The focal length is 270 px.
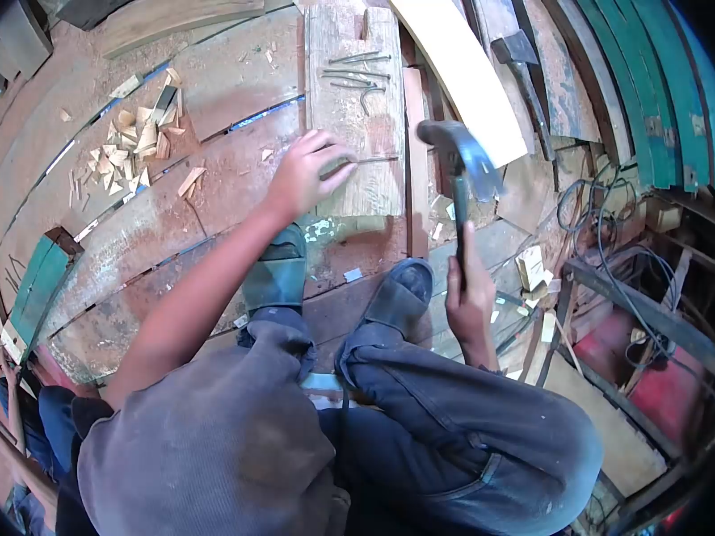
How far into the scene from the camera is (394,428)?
11.08 inches

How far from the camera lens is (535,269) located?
580 mm

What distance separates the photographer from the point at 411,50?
36.3cm

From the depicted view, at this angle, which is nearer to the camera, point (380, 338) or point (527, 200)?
point (380, 338)

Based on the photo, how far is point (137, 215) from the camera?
372 mm

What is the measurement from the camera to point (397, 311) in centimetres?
47.8

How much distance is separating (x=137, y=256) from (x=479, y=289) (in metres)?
0.570

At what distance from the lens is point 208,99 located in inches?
13.12

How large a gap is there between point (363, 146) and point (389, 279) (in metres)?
0.239

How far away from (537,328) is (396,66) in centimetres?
79.3

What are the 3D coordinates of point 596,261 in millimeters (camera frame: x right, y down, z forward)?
(727, -14, 592)

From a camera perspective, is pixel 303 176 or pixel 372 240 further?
pixel 372 240

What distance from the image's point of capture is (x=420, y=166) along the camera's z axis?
0.419 meters

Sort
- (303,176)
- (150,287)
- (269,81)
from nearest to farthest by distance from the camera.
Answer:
(303,176) < (269,81) < (150,287)

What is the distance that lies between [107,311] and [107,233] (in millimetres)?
192

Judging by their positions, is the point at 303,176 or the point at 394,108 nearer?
the point at 303,176

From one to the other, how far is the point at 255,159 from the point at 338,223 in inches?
6.95

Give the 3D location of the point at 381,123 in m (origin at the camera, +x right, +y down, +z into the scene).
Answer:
(0.037, -0.207, 0.353)

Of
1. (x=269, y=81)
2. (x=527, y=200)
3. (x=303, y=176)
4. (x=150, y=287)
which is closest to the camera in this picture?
(x=303, y=176)

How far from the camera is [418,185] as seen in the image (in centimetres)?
43.2

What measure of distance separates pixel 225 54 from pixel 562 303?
995 millimetres

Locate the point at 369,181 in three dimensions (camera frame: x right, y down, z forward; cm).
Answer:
(1.8, -12.5, 38.0)

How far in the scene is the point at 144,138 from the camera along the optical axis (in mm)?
321
